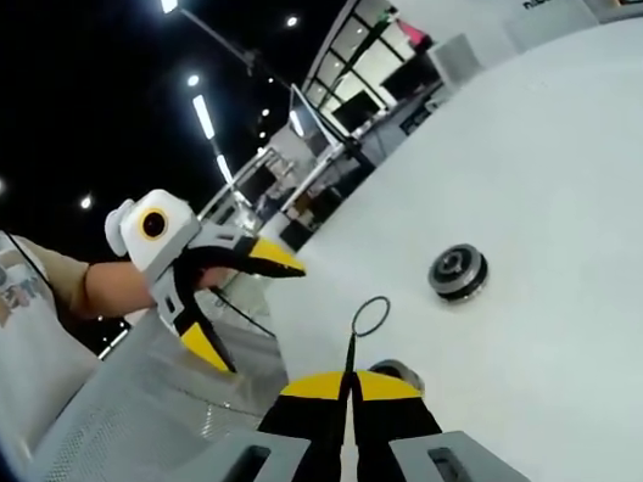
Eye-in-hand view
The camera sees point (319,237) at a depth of 58.4 centimetres.
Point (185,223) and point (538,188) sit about 32.1 centimetres from each other.
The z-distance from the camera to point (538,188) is 15.7 centimetres.
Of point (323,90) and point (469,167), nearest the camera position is point (469,167).
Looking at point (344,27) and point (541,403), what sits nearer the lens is point (541,403).
